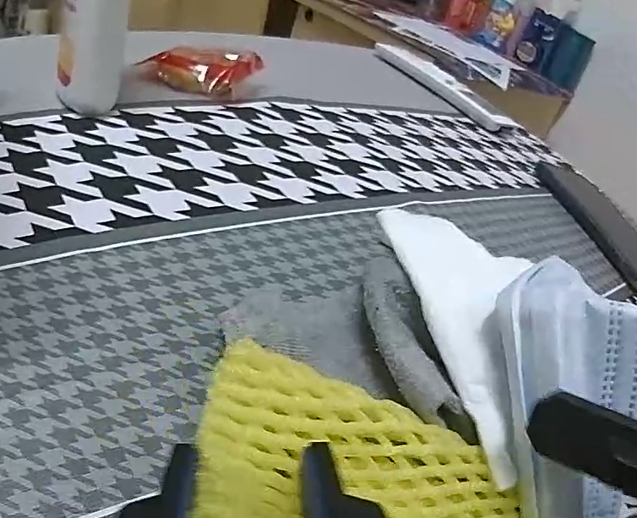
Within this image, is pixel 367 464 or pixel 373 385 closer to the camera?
pixel 367 464

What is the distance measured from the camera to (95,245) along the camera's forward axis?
7.55 inches

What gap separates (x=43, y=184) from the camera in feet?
0.708

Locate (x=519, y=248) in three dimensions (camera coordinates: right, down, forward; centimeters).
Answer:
(12.6, -0.9, 31.0)

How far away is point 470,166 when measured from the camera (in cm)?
39.4

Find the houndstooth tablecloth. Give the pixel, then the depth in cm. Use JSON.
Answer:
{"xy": [94, 362], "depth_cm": 15.0}

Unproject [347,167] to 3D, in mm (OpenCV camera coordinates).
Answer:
(18, -55, 314)

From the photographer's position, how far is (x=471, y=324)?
172 millimetres

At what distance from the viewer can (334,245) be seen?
0.242m

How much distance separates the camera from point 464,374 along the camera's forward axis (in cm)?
16.1

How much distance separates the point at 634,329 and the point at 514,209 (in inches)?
8.97

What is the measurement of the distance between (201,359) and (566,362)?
0.116 metres

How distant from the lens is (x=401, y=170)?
1.114ft

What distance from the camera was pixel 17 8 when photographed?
7.076ft

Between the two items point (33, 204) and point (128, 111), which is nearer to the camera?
point (33, 204)

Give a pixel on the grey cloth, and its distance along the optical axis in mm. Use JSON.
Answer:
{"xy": [329, 328], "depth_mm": 187}

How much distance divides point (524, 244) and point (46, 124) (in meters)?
0.295

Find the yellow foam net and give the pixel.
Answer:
[355,478]

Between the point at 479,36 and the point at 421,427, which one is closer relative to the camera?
the point at 421,427

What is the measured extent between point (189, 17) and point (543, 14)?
845 millimetres
